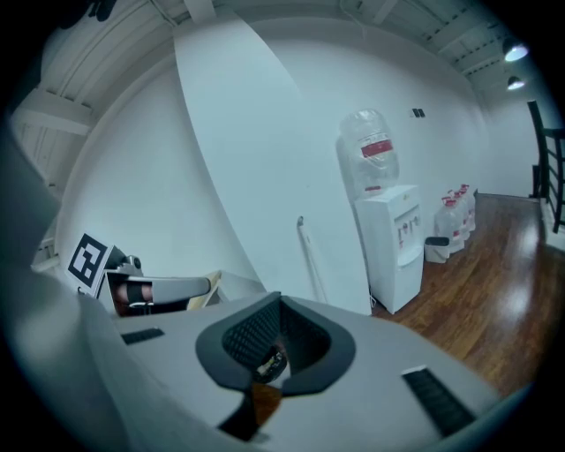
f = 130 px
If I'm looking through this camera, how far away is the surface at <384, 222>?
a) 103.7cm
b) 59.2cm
b) 59.2cm

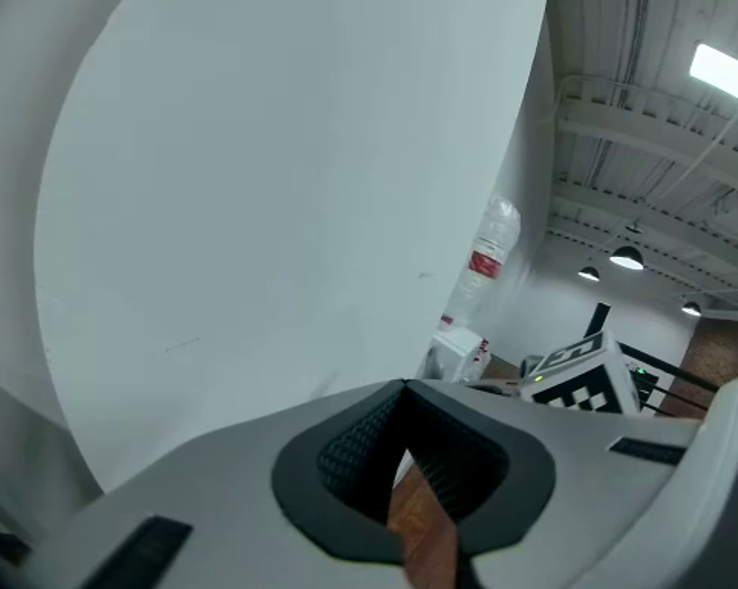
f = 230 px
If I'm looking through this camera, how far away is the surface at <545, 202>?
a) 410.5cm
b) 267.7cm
b) 267.7cm

